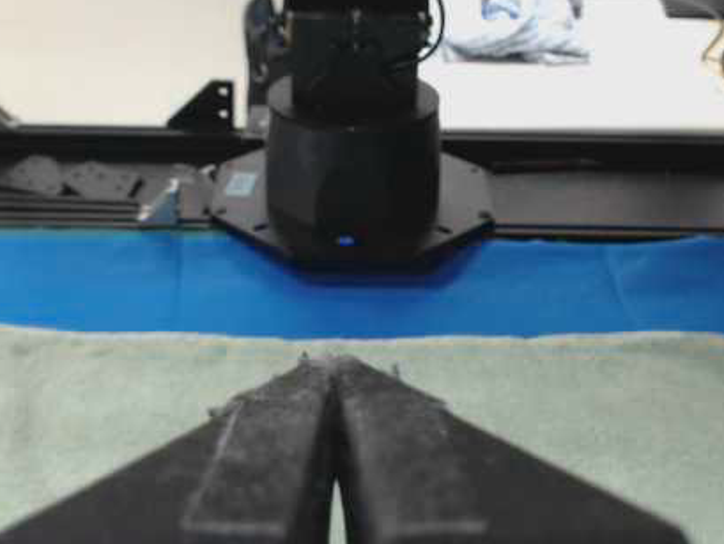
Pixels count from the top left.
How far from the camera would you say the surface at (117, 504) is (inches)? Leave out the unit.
3.7

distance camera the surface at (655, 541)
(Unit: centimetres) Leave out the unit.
8.7

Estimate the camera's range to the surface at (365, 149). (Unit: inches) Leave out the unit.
26.1

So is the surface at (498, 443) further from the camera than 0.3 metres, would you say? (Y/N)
N

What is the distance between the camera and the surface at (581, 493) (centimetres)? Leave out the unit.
9.8

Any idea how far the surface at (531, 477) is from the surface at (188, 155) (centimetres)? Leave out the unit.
75.2

